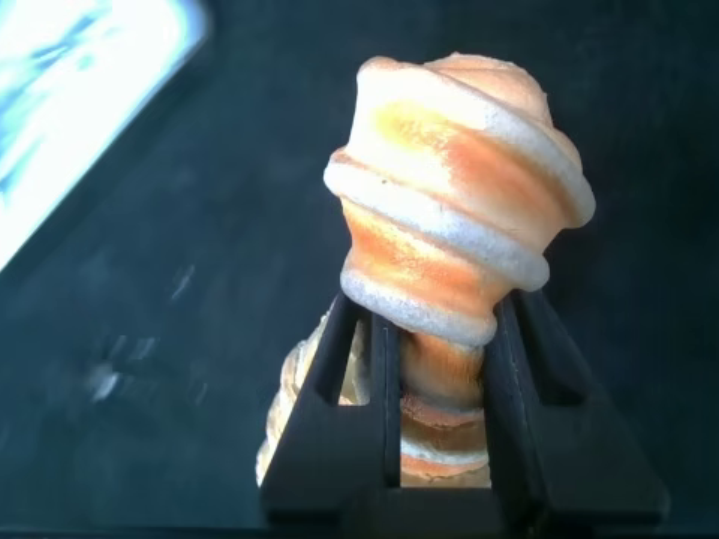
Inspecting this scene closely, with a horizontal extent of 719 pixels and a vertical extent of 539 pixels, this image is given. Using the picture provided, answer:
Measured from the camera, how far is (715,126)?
0.385 ft

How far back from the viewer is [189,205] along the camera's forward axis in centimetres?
15.0

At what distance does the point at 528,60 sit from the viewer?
117mm

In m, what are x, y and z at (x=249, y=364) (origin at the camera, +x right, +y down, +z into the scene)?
(-0.039, 0.034, 0.178)

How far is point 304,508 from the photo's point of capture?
2.46 inches

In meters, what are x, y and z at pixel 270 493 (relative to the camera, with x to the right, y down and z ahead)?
(-0.012, 0.030, 0.065)

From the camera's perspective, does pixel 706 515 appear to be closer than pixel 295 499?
No

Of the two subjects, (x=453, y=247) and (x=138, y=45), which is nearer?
(x=453, y=247)

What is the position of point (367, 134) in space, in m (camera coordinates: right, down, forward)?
(0.002, -0.026, 0.095)

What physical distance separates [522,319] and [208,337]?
0.118 m

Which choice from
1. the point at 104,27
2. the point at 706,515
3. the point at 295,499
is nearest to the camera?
the point at 295,499

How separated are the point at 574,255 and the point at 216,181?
107 mm

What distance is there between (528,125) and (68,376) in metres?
0.190

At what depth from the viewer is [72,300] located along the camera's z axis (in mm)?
174

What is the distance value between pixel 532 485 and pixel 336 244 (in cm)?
9.7

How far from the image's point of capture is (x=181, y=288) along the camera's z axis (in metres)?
0.165

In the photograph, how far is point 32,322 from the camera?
182mm

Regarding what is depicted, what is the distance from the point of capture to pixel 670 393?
6.26 inches

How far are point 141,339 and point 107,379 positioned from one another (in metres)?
0.028

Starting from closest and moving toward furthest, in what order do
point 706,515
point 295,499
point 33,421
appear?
point 295,499, point 706,515, point 33,421

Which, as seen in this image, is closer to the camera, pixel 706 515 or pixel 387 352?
pixel 387 352

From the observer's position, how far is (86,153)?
0.141 metres

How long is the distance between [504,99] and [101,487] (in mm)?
238
